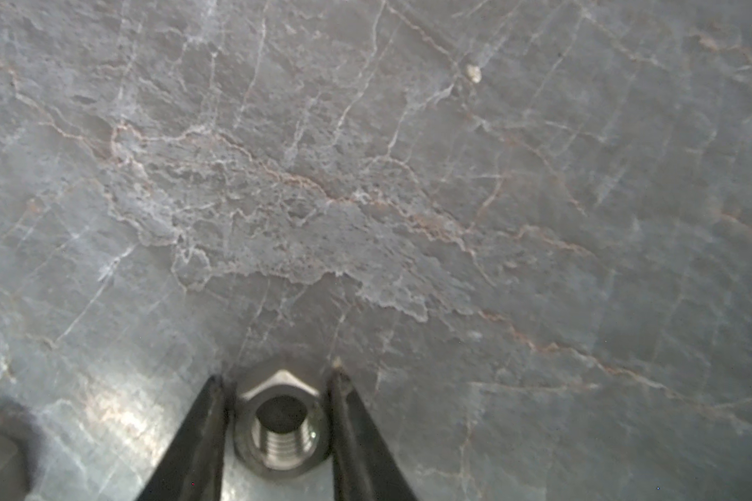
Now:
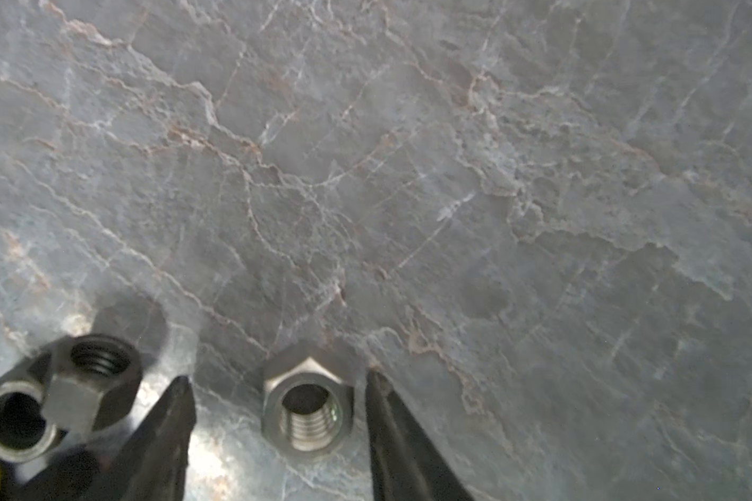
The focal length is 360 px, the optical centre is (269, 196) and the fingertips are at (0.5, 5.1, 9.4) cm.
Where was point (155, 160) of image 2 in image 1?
out of view
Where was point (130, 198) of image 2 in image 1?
out of view
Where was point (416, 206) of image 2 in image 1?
[73, 269]
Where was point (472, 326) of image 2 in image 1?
[152, 386]
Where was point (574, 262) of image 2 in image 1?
[250, 304]
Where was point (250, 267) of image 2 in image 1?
out of view
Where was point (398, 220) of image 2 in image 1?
[56, 286]
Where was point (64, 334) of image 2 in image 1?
out of view
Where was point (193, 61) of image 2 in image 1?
out of view
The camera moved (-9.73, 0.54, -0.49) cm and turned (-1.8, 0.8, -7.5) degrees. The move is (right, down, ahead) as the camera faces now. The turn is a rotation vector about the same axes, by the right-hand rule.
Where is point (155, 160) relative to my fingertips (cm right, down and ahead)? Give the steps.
Same point in image 1: out of view, so can't triangulate
Estimated depth ≈ 10.0 cm
Right of the camera = (x - centre x) · depth / focal length = (155 - 269) · 10.0 / 360 = -3.2 cm
Down from the camera = (y - centre y) · depth / focal length = (160 - 196) · 10.0 / 360 = -1.0 cm
From the fingertips = (right, down, depth) - fingertips = (-3.2, -1.0, 10.0) - (0.5, 5.1, 9.4) = (-3.7, -6.1, 0.6) cm
Is that point where the fingertips would close? no
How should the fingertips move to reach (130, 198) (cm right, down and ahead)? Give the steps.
Same point in image 1: out of view, so can't triangulate
Estimated depth ≈ 10.0 cm
Right of the camera = (x - centre x) · depth / focal length = (130 - 269) · 10.0 / 360 = -3.9 cm
Down from the camera = (y - centre y) · depth / focal length = (198 - 196) · 10.0 / 360 = 0.1 cm
From the fingertips = (right, down, depth) - fingertips = (-3.9, 0.1, 10.0) - (0.5, 5.1, 9.4) = (-4.4, -5.0, 0.6) cm
Is that point where the fingertips would close? no
